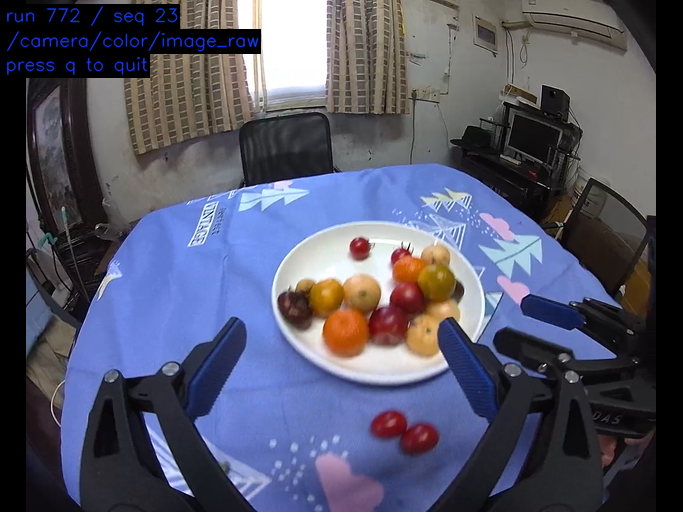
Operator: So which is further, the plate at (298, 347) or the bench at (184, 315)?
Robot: The bench.
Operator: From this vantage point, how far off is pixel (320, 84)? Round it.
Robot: 43in.
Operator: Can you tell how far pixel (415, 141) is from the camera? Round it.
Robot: 55in.
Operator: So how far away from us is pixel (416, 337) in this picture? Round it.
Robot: 9in.
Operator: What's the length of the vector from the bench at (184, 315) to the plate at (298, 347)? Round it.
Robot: 7in.
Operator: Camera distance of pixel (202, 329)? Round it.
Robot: 10in.
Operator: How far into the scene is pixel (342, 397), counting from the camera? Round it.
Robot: 8in.
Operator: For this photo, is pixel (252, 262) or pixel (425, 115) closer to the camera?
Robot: Pixel (252, 262).
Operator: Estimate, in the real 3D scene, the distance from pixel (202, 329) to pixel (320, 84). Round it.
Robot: 51in.
